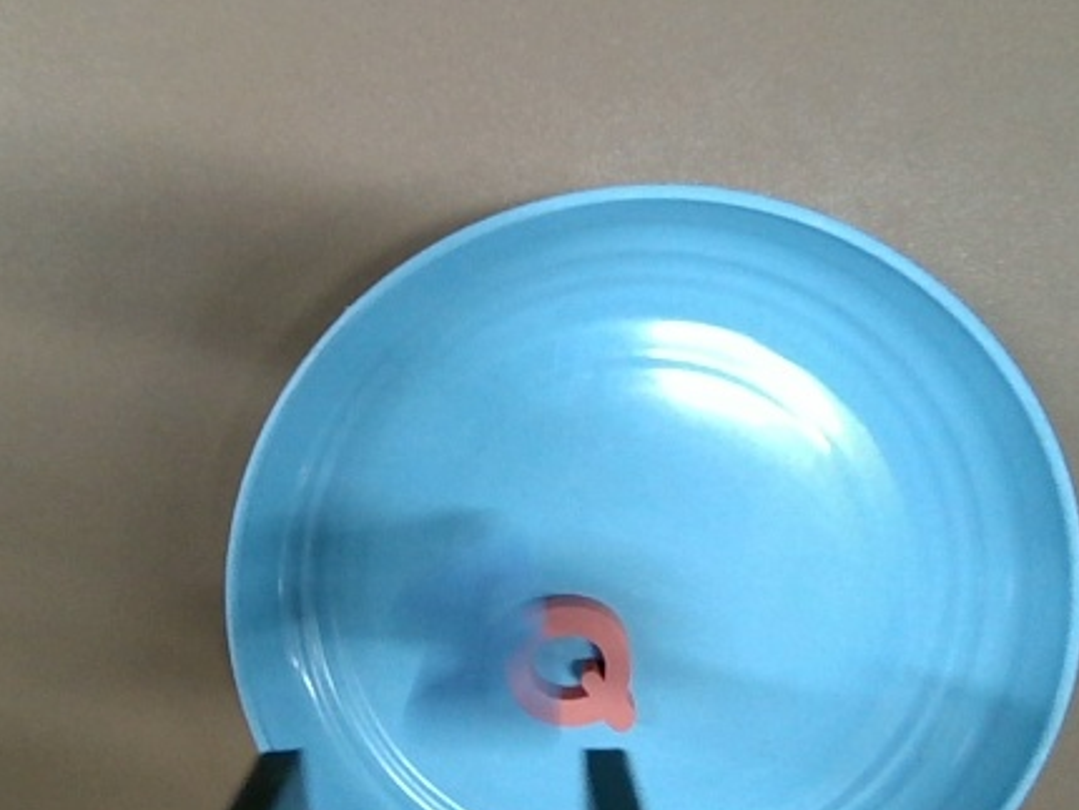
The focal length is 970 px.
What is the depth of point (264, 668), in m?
0.235
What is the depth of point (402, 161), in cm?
23.3
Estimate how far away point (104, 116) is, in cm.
23.4
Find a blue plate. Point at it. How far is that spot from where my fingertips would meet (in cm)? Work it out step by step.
Where the fingertips would meet: at (443, 793), depth ≈ 16.4 cm
Blue plate: at (656, 472), depth ≈ 24.1 cm
Forward = object depth − fingertip depth = 24.1 − 16.4 = 7.7 cm
Right of the fingertips ≈ 4.8 cm
Down from the fingertips ≈ -5.2 cm
Distance = √(forward² + right² + down²) = √(7.7² + 4.8² + (-5.2)²) = 10.5 cm
